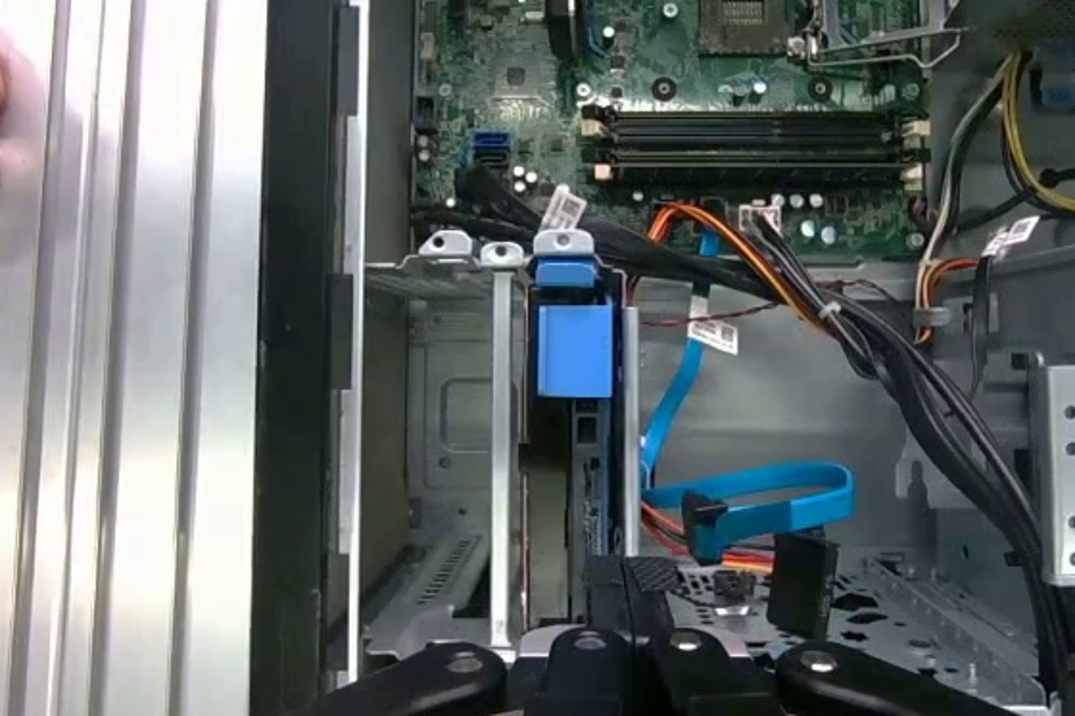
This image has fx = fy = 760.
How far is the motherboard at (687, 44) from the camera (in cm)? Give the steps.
True size ~ 21.6 cm
Edges: (419, 44), (874, 44)
Size in pixels = 874 - 419 = 455 px
Distance from the camera = focal length * true size / size in pixels = 760 * 21.6 / 455 = 36.1 cm
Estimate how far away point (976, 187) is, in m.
0.37
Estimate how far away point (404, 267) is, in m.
0.23
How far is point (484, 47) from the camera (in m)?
0.37
